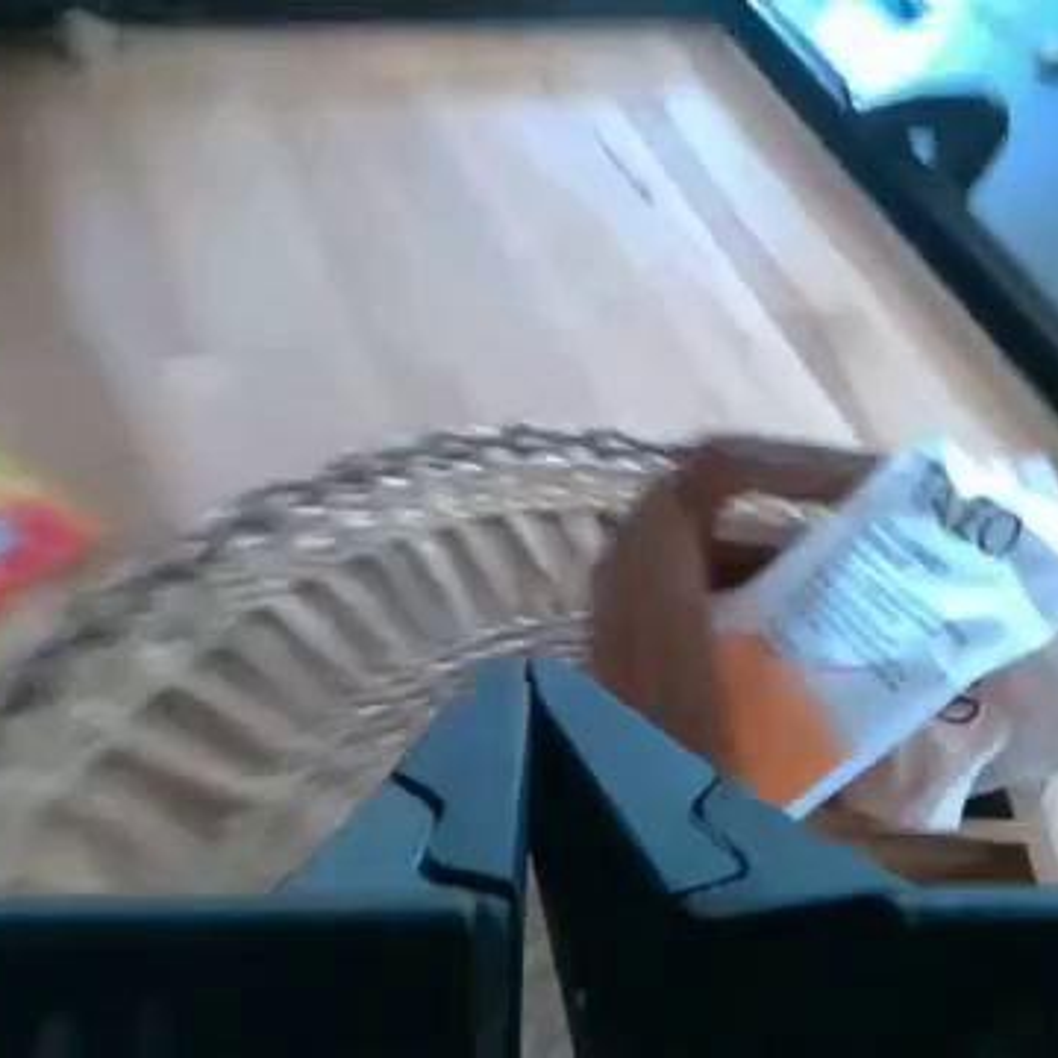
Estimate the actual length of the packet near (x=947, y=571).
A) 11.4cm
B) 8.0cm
B) 8.0cm
